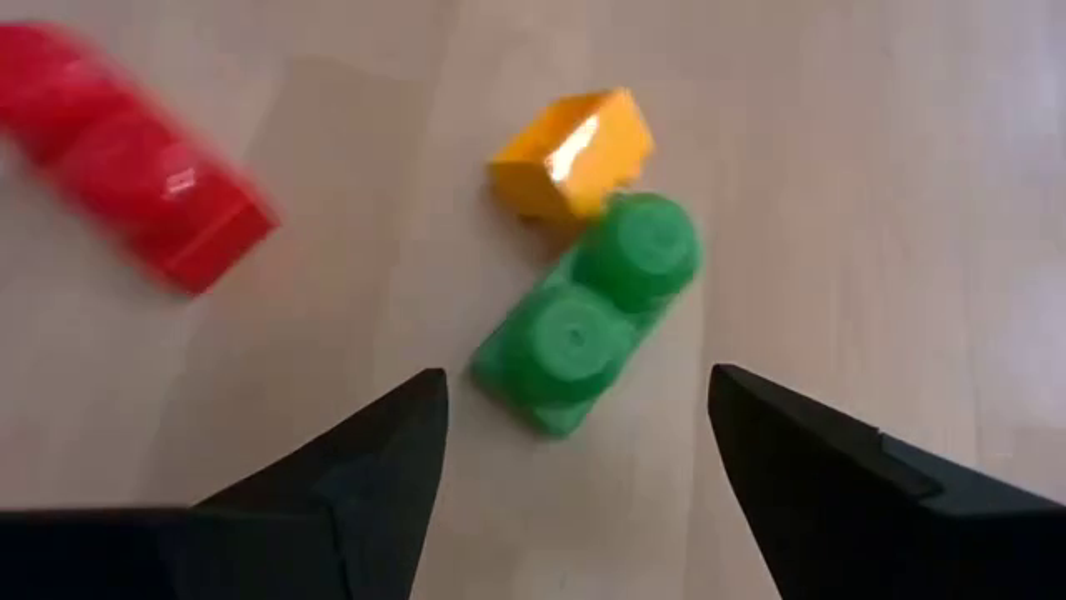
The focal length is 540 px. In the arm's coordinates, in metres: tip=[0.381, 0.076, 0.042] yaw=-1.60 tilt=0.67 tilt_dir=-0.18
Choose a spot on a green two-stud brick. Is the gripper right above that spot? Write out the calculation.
Green two-stud brick: pixel (582, 315)
Where the gripper would land: (568, 396)
Offset right in the image: about 0.003 m
Offset up in the image: about 0.018 m
Image right, in the arm's axes = (cos(yaw), sin(yaw)) = (cos(-1.60), sin(-1.60)) = (-0.029, -1.000)
Image up, in the arm's axes = (-sin(yaw), cos(yaw)) = (1.000, -0.029)
Move = offset right * image right + offset up * image up = 0.003 * (-0.029, -1.000) + 0.018 * (1.000, -0.029) = (0.018, -0.004) m
New position = tip + move = (0.381, 0.076) + (0.018, -0.004) = (0.399, 0.072) m
Length of the move = sqrt(0.018^2 + (-0.004)^2) = 0.018 m
Lined up (within 0.02 m)? 0.018 < 0.02, so yes
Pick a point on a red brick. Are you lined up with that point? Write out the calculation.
Red brick: pixel (134, 167)
Where the gripper would land: (568, 396)
Offset right in the image: about -0.094 m
Offset up in the image: about 0.046 m
Image right, in the arm's axes = (cos(yaw), sin(yaw)) = (cos(-1.60), sin(-1.60)) = (-0.029, -1.000)
Image up, in the arm's axes = (-sin(yaw), cos(yaw)) = (1.000, -0.029)
Move = offset right * image right + offset up * image up = -0.094 * (-0.029, -1.000) + 0.046 * (1.000, -0.029) = (0.049, 0.093) m
New position = tip + move = (0.381, 0.076) + (0.049, 0.093) = (0.430, 0.169) m
Length of the move = sqrt(0.049^2 + 0.093^2) = 0.105 m
Lined up (within 0.02 m)? 0.105 >= 0.02, so no
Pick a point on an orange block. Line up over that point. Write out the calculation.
Orange block: pixel (570, 154)
Where the gripper would land: (568, 396)
Offset right in the image: about 0.002 m
Offset up in the image: about 0.060 m
Image right, in the arm's axes = (cos(yaw), sin(yaw)) = (cos(-1.60), sin(-1.60)) = (-0.029, -1.000)
Image up, in the arm's axes = (-sin(yaw), cos(yaw)) = (1.000, -0.029)
Move = offset right * image right + offset up * image up = 0.002 * (-0.029, -1.000) + 0.060 * (1.000, -0.029) = (0.060, -0.004) m
New position = tip + move = (0.381, 0.076) + (0.060, -0.004) = (0.441, 0.072) m
Length of the move = sqrt(0.060^2 + (-0.004)^2) = 0.060 m
Lined up already (within 0.02 m)? 0.060 >= 0.02, so no
